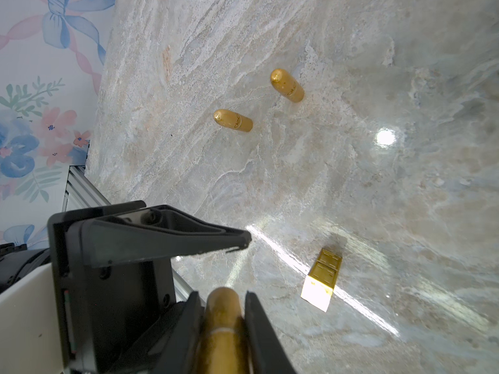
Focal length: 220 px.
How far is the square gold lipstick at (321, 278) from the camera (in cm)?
19.0
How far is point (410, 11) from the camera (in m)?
0.21
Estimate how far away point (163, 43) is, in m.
0.39
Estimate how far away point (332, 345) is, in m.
0.26
